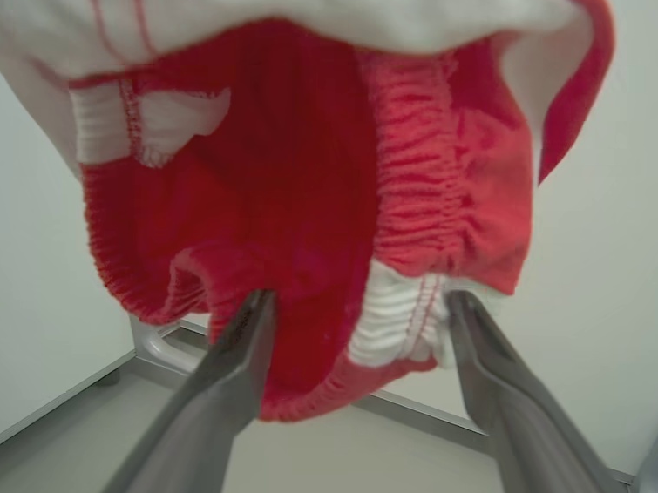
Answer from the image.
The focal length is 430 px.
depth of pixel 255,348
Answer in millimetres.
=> 90 mm.
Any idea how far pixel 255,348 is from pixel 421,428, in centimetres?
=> 84.4 cm.
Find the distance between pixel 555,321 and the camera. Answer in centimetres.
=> 63.4 cm.
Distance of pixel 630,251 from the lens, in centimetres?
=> 57.0 cm.
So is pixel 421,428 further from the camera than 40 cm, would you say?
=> Yes.
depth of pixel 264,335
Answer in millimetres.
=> 98 mm.
